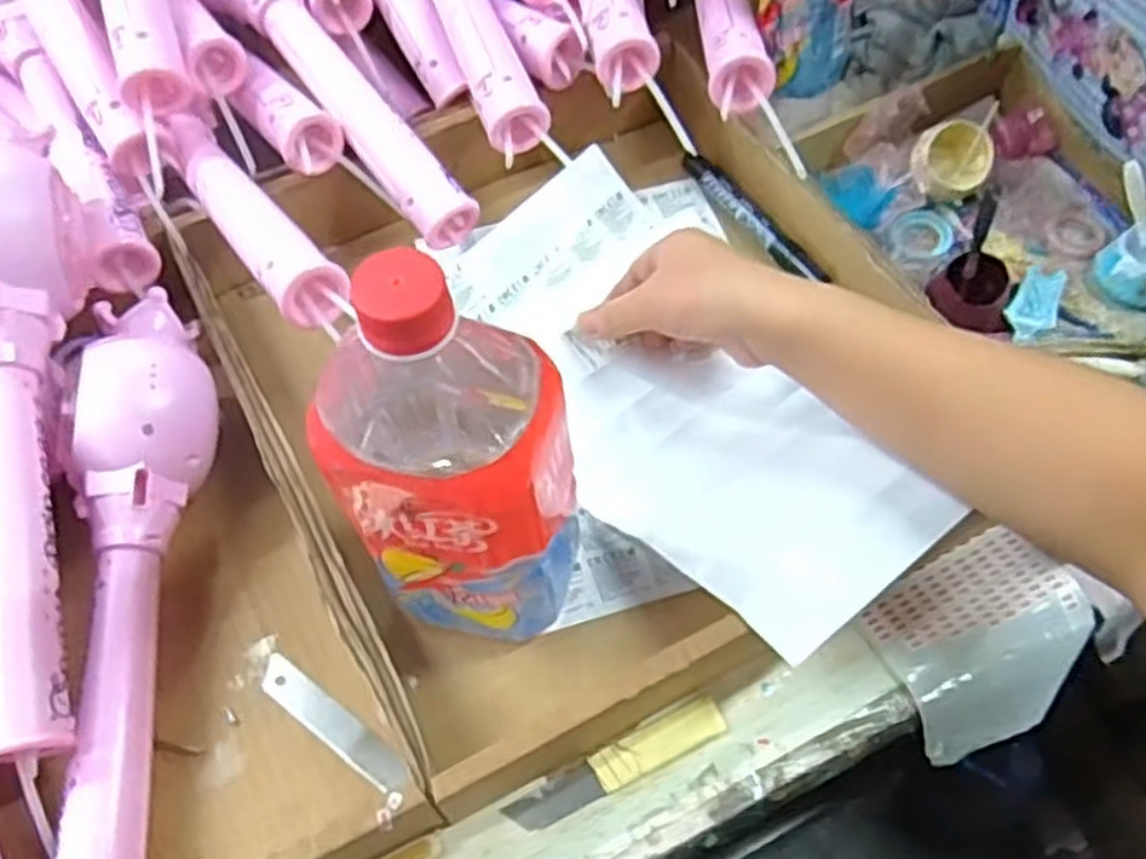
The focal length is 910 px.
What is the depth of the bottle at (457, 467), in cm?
37.4
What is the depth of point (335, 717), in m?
0.435
